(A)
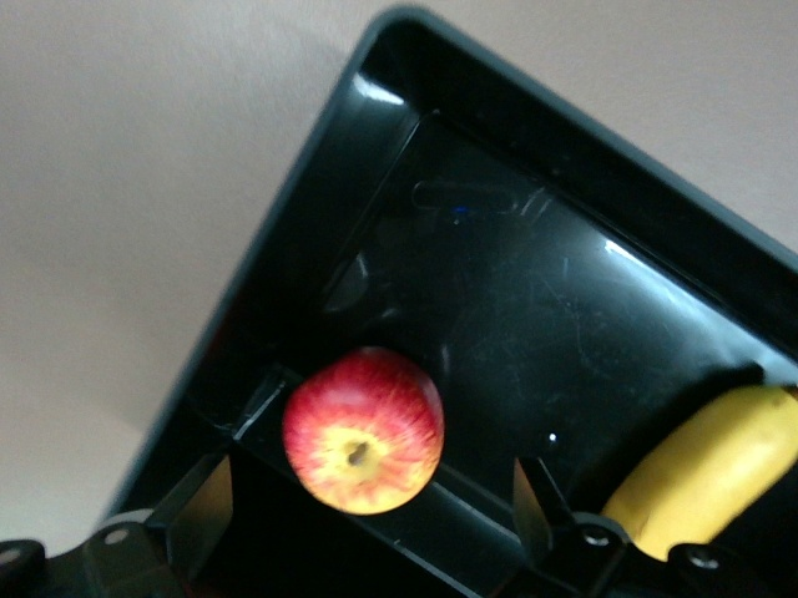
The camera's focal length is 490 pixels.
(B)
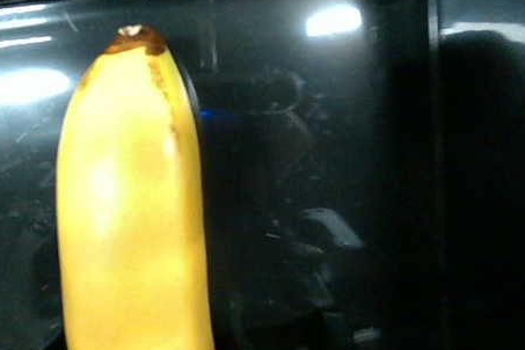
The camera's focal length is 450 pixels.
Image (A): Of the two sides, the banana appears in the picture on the right.
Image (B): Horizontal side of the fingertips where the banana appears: left
